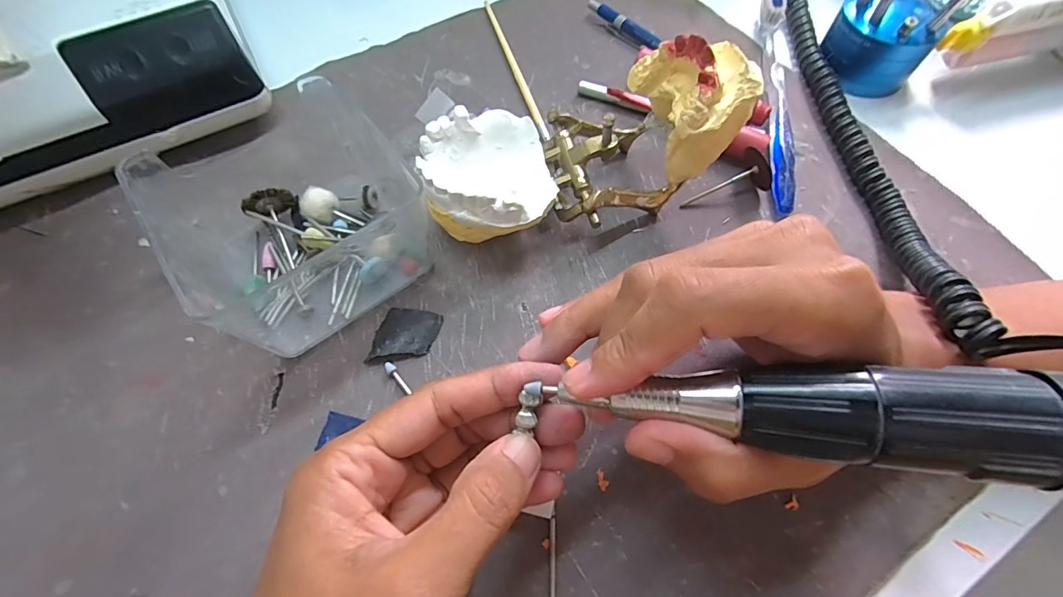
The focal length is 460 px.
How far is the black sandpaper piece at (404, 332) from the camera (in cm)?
22.0
